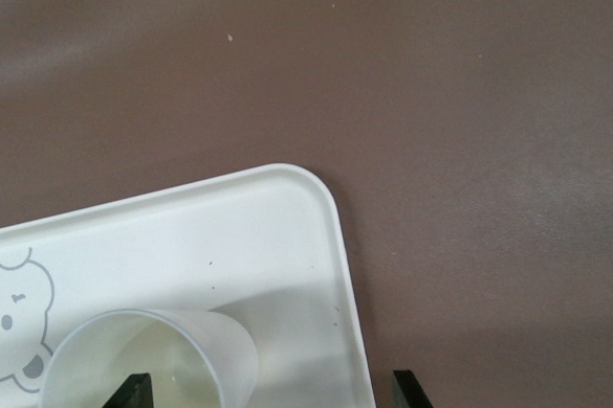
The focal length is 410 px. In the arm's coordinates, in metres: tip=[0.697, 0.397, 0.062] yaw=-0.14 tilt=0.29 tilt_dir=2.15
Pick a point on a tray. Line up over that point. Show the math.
Tray: at (244, 245)
Going straight down, the gripper lands at: (300, 351)
Offset right in the image ≈ -0.031 m
Offset up in the image ≈ 0.059 m
Image right, in the arm's axes = (cos(yaw), sin(yaw)) = (cos(-0.14), sin(-0.14)) = (0.990, -0.140)
Image up, in the arm's axes = (-sin(yaw), cos(yaw)) = (0.140, 0.990)
Move = offset right × image right + offset up × image up = -0.031 × (0.990, -0.140) + 0.059 × (0.140, 0.990) = (-0.022, 0.063) m
Goal = tip + move = (0.697, 0.397) + (-0.022, 0.063) = (0.675, 0.460) m
Length of the move = √((-0.022)² + 0.063²) = 0.067 m
Already lined up (within 0.02 m)? 0.067 ≥ 0.02, so no
